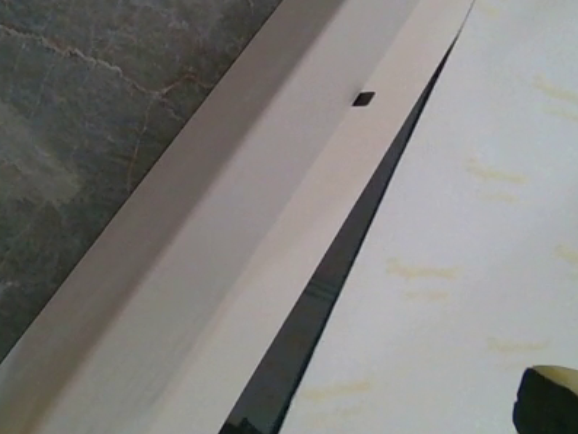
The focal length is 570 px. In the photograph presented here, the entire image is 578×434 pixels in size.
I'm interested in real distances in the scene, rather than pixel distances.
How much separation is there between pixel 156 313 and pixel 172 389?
0.017 meters

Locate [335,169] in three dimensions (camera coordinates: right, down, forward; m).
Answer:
(0.011, -0.011, 0.138)

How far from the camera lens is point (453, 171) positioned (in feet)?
0.610

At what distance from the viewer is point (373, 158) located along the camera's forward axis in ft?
0.497

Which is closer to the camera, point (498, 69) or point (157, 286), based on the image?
point (157, 286)

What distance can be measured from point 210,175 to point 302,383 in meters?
0.069

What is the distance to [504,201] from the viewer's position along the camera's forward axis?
0.209 meters

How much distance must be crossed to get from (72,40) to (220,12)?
3.9 centimetres

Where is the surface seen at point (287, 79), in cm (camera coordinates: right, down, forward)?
(0.0, -2.9, 11.9)

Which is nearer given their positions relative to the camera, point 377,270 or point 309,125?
point 309,125

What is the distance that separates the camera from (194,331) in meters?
0.112

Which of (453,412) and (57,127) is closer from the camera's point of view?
(57,127)

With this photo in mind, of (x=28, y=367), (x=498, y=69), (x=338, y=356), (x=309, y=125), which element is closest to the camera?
(x=28, y=367)

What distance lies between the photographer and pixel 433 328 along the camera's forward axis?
0.618 ft

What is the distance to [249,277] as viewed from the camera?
0.397 feet

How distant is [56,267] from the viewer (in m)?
0.114

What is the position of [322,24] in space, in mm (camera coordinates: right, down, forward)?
(7, -43, 127)

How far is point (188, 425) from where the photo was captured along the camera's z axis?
11.6cm

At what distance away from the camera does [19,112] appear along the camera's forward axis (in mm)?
104

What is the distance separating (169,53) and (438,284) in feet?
0.369

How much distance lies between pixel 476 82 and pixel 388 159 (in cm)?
5.0

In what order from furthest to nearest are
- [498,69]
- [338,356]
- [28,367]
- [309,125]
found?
[498,69] → [338,356] → [309,125] → [28,367]
